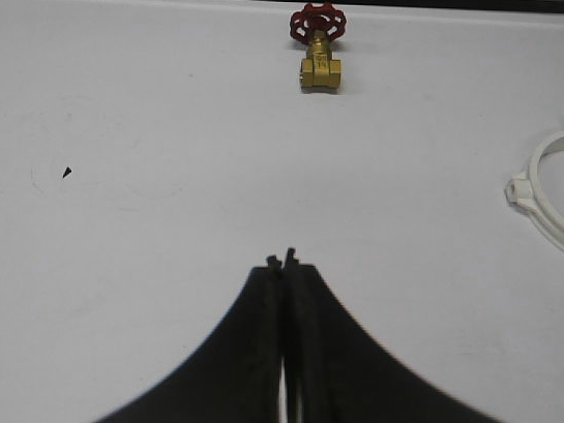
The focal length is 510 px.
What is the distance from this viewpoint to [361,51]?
47.7 cm

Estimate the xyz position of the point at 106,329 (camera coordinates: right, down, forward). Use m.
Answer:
(-0.108, 0.072, 0.317)

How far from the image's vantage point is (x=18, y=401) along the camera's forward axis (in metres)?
0.291

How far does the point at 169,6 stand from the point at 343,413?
0.504 meters

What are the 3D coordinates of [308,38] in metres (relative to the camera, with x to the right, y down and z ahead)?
(0.025, -0.159, 0.461)

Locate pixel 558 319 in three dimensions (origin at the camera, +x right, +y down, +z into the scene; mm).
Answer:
(180, 70, 339)

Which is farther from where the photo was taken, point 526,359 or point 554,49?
point 554,49

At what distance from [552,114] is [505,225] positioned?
13.7cm

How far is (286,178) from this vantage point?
1.276 ft

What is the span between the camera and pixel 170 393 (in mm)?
71

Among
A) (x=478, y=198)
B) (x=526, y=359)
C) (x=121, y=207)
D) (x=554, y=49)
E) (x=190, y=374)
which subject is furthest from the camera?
(x=554, y=49)

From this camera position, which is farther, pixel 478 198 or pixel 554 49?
pixel 554 49

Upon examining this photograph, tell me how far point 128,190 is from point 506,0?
434mm

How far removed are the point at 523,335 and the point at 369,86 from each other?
0.782ft

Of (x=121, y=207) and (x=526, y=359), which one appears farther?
(x=121, y=207)

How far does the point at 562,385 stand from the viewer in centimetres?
31.5

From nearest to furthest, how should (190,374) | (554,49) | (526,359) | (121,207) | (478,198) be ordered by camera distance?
(190,374) → (526,359) → (121,207) → (478,198) → (554,49)

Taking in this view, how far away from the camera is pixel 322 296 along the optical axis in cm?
10.6

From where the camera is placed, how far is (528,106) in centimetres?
44.8

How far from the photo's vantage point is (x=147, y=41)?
1.531 feet

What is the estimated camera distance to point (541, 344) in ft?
1.078

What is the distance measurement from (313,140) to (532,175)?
0.548 ft

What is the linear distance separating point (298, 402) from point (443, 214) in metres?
0.313
